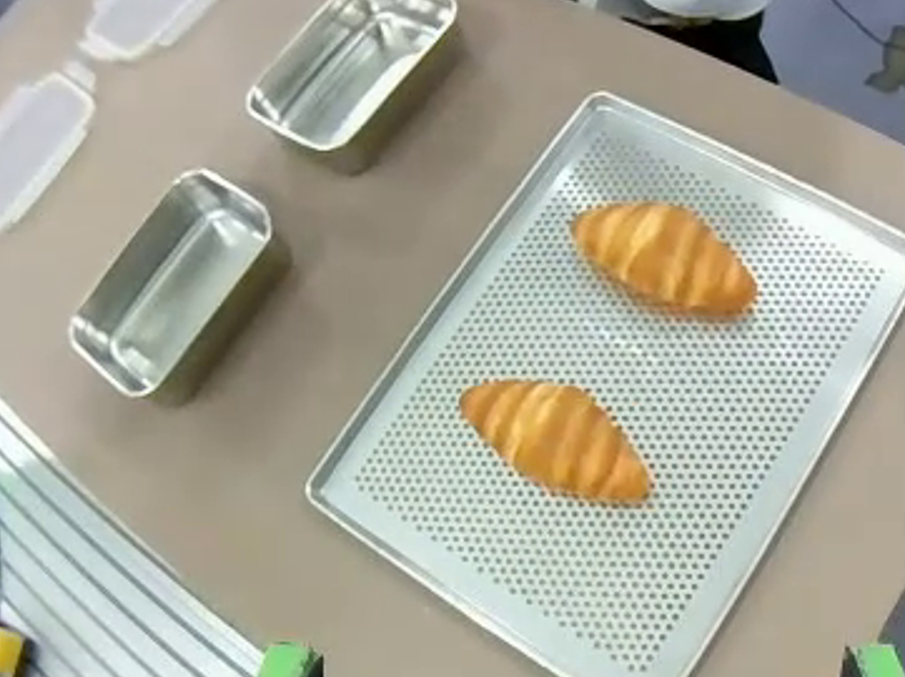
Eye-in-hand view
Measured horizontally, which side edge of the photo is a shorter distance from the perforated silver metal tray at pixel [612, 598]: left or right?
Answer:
Right
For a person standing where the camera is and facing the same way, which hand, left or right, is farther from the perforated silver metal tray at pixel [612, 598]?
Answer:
Left
